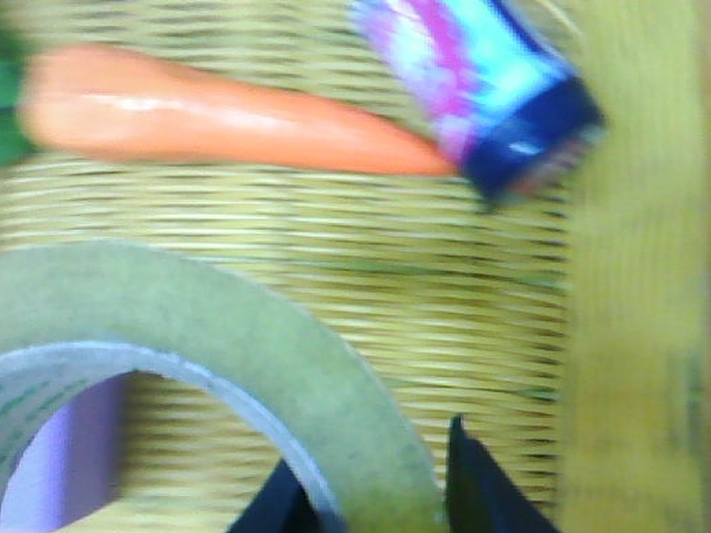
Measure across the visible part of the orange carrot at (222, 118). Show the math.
Real size ≈ 14.5 cm
Endpoints: (22, 90), (436, 149)
Size in the image = √((436 - 22)² + (149 - 90)²) = 418 px
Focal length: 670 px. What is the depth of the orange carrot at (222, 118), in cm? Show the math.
Distance = focal length × real size / size in the image = 670 × 14.5 / 418 = 23.2 cm
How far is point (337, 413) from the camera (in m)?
0.10
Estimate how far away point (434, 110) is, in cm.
22.7
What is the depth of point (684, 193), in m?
0.21
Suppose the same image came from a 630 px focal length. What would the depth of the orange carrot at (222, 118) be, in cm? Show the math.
Distance = focal length × real size / size in the image = 630 × 14.5 / 418 = 21.9 cm
